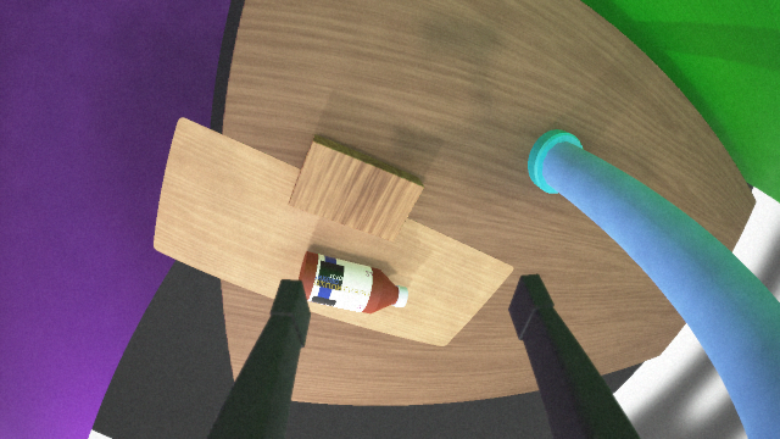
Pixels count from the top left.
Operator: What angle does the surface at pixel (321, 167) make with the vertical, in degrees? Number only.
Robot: 90
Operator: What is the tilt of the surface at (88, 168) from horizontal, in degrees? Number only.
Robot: 90
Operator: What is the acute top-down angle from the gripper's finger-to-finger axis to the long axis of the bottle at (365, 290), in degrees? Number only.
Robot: 22
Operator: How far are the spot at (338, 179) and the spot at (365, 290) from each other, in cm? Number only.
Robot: 14
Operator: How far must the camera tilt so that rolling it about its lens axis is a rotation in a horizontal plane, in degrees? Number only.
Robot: 30
